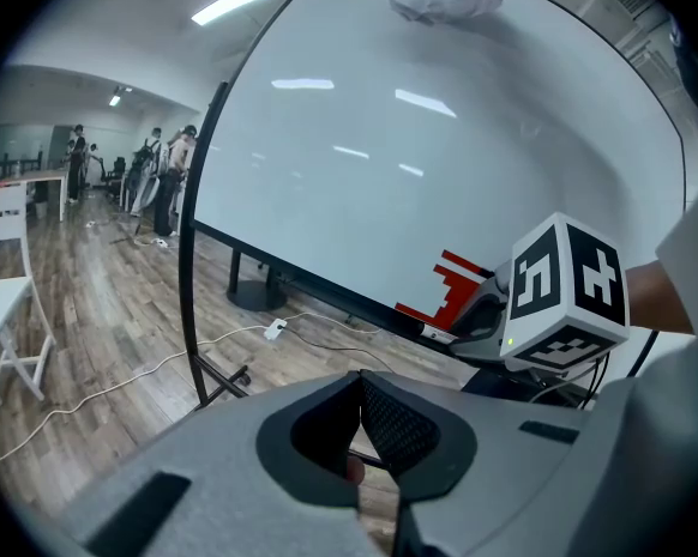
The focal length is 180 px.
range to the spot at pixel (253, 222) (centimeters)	27.9
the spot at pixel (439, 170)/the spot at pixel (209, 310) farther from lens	spot at pixel (209, 310)
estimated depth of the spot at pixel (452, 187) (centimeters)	19.4
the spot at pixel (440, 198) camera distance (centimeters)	20.1
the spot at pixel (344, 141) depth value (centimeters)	21.4
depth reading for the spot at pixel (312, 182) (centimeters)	23.9
